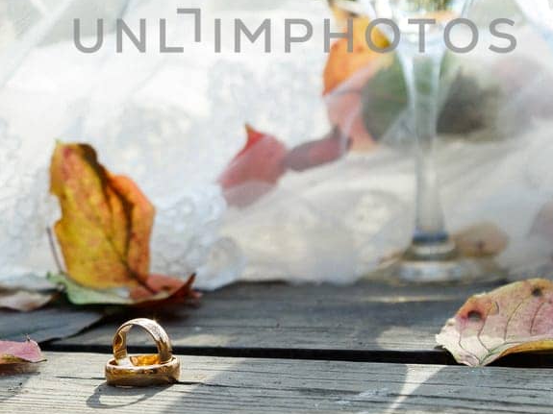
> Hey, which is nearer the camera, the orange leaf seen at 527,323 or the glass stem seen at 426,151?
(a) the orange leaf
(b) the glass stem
(a)
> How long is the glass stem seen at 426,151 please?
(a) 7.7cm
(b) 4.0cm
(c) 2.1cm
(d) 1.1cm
(a)
